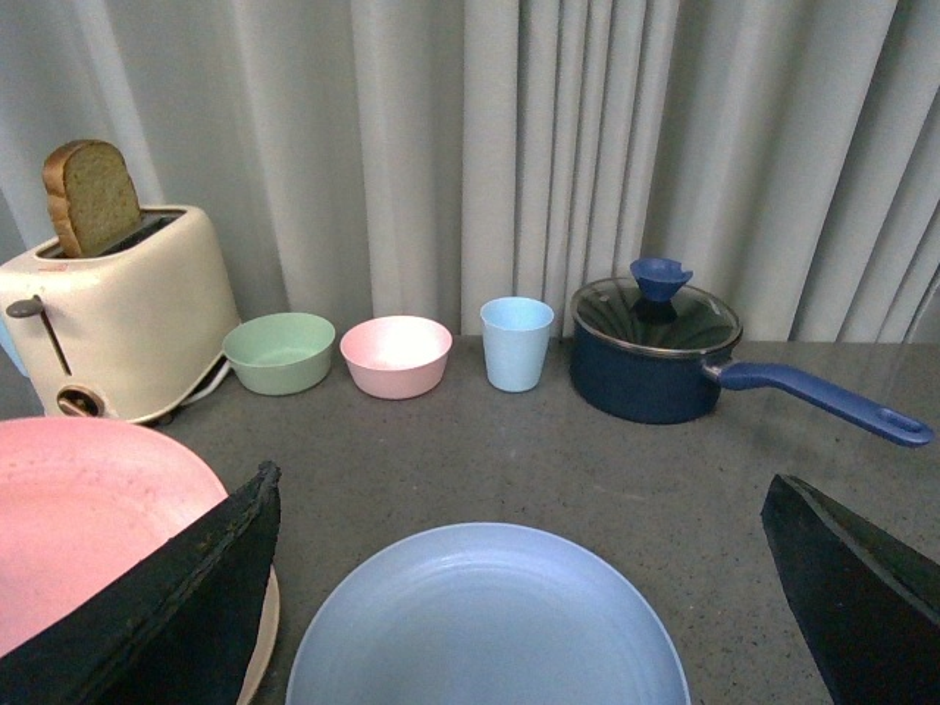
Prompt: my fingertips and the pink plate at (96,491): how far apart, in centimeters?
Response: 38.0

